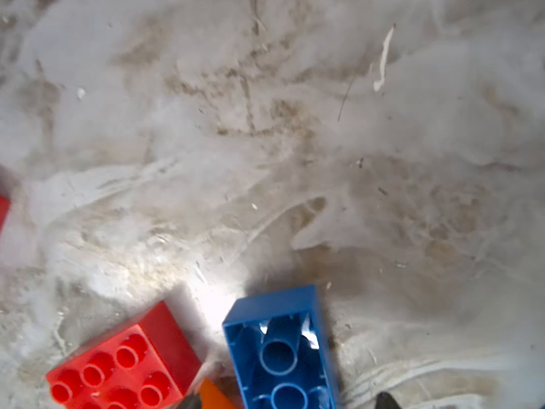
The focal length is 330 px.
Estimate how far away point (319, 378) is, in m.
0.12
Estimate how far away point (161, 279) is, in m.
0.14
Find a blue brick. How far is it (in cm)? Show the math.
Pixel: (273, 328)
Opposite edges: (244, 400), (336, 381)
Apparent span = √((336 − 244)² + (400 − 381)²) = 94 px
Real span ≈ 3.3 cm
Distance from the camera = focal length × real span / apparent span = 330 × 3.3 / 94 = 11.6 cm
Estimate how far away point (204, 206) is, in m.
0.13
